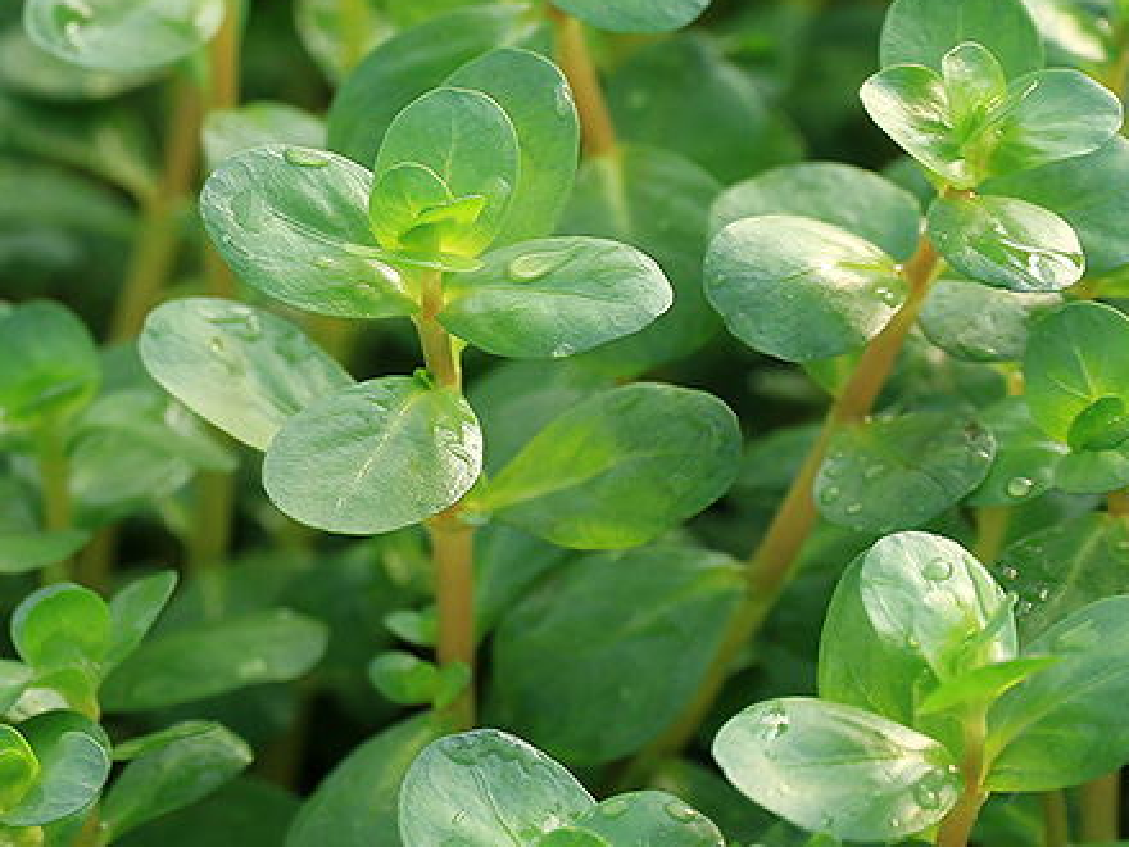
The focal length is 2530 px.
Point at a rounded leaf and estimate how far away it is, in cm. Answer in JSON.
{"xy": [837, 768], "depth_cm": 16.2}
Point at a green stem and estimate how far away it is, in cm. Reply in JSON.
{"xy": [799, 512], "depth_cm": 19.9}
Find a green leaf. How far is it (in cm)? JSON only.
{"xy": [619, 468], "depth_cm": 19.0}
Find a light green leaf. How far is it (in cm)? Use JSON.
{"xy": [375, 458], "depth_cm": 17.2}
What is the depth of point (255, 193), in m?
0.175
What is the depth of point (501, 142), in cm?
17.8
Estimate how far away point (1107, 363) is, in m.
0.183
